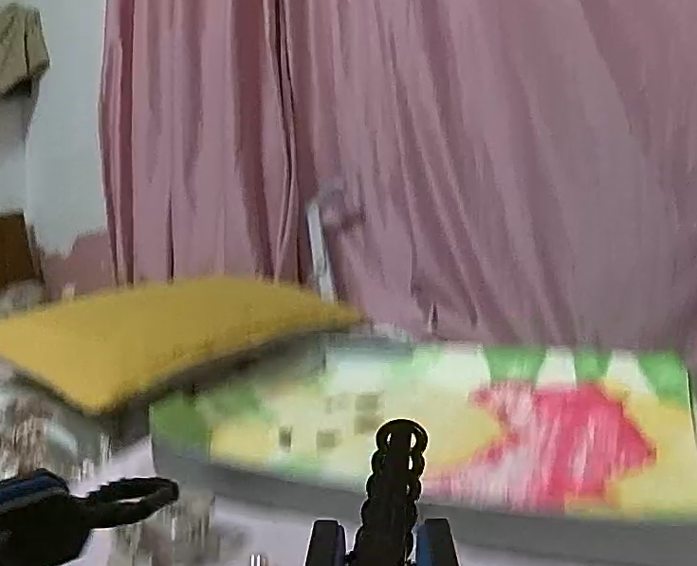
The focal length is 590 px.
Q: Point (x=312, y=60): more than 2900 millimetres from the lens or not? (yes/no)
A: No
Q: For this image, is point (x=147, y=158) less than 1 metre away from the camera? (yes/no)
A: No
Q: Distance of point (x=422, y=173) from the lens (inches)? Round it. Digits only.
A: 57
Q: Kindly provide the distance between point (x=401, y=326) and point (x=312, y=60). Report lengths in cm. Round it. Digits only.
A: 79
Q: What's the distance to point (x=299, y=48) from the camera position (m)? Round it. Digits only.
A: 1.57
